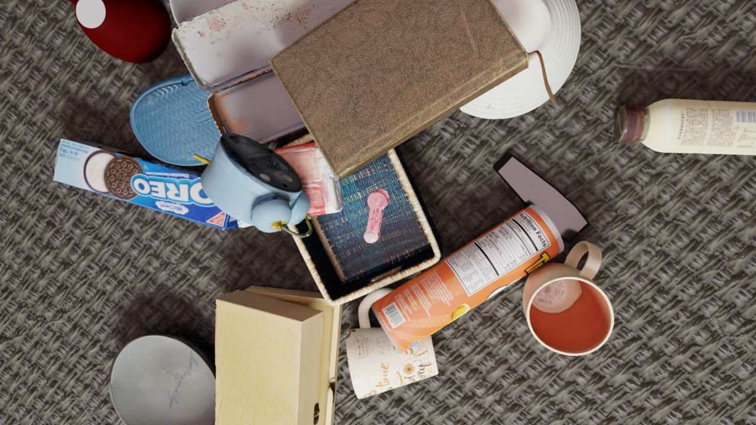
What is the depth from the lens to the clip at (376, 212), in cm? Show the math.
Edges: (381, 188), (367, 242)
Real span parallel to the image plane ≈ 5.9 cm
Span in the image = sqrt((381 - 367)^2 + (242 - 188)^2) = 56 px
Focal length ≈ 540 px
Distance = focal length * real span / span in the image = 540 * 5.9 / 56 = 56.9 cm
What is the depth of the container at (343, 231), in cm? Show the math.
Edges: (304, 261), (422, 201)
Real span parallel to the image plane ≈ 15.2 cm
Span in the image = sqrt((422 - 304)^2 + (261 - 201)^2) = 132 px
Distance = focal length * real span / span in the image = 540 * 15.2 / 132 = 62.2 cm
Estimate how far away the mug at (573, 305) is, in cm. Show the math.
Edges: (580, 241), (579, 355)
Real span parallel to the image plane ≈ 12.4 cm
Span in the image = sqrt((580 - 579)^2 + (355 - 241)^2) = 114 px
Distance = focal length * real span / span in the image = 540 * 12.4 / 114 = 58.7 cm
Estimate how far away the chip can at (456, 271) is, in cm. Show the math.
Edges: (384, 329), (555, 223)
Real span parallel to the image plane ≈ 22.1 cm
Span in the image = sqrt((555 - 384)^2 + (329 - 223)^2) = 201 px
Distance = focal length * real span / span in the image = 540 * 22.1 / 201 = 59.4 cm
